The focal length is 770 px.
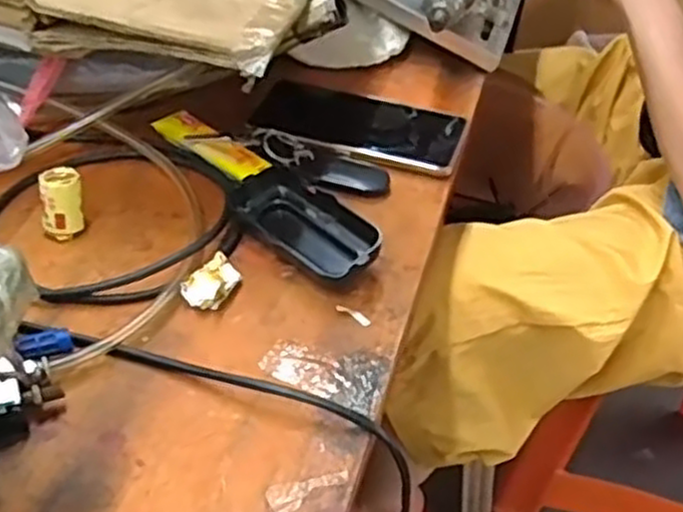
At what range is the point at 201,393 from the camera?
43.0 centimetres

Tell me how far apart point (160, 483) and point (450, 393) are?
0.329m

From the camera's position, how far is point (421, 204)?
567 millimetres

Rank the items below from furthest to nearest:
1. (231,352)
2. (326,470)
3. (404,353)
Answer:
(404,353), (231,352), (326,470)

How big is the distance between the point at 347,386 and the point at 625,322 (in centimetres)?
30.6

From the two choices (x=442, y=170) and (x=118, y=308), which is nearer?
(x=118, y=308)

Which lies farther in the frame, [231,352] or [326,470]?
[231,352]

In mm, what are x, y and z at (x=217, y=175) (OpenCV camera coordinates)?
(-90, -55, 574)

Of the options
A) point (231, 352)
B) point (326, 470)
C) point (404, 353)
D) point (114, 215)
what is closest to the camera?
point (326, 470)

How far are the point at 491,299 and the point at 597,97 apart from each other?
1.484ft

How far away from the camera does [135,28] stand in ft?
1.596

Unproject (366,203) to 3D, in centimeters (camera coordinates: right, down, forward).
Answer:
(1.8, -3.5, 56.5)

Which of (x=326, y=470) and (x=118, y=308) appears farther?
(x=118, y=308)

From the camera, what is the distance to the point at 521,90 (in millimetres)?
1021

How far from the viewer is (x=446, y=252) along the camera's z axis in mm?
633

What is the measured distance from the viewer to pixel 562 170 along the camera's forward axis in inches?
38.84

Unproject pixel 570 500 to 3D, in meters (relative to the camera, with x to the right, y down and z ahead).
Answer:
(0.325, 0.347, 1.051)

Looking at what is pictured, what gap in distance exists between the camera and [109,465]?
393mm

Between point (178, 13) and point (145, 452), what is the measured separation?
263 millimetres

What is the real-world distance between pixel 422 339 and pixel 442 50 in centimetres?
26.0

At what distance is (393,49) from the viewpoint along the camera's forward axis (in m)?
0.705

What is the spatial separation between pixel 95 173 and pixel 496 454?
43.4 cm

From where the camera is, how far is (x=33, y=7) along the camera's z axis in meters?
0.499
